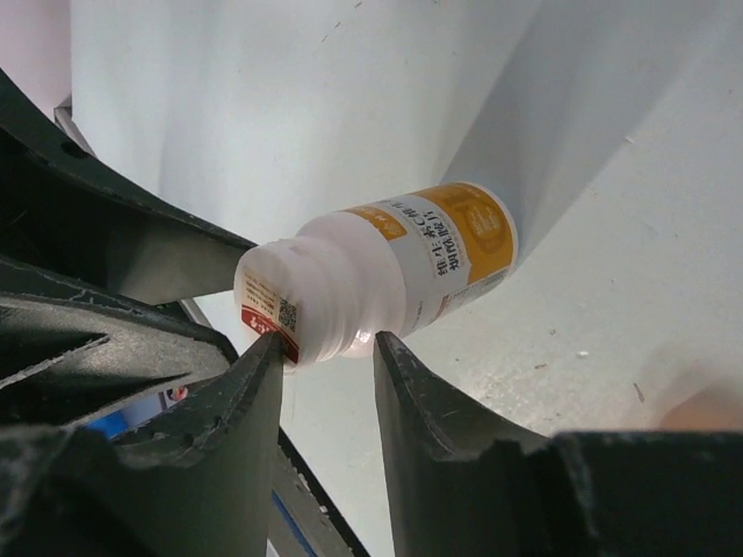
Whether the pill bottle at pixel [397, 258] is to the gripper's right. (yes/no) Yes
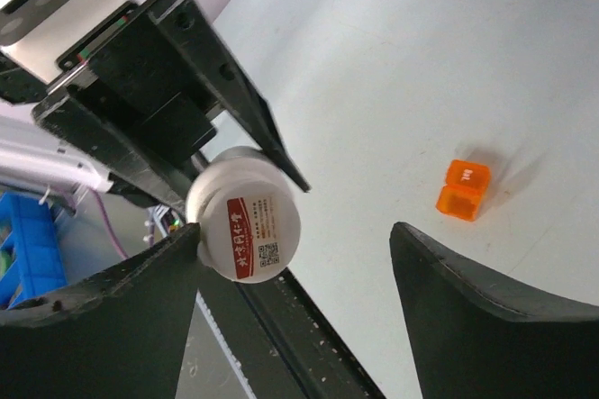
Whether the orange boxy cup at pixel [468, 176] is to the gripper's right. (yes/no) Yes
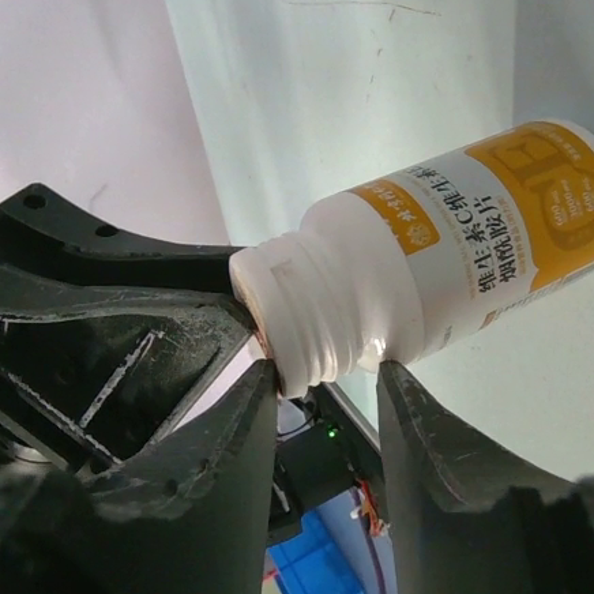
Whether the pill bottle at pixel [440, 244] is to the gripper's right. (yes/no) Yes
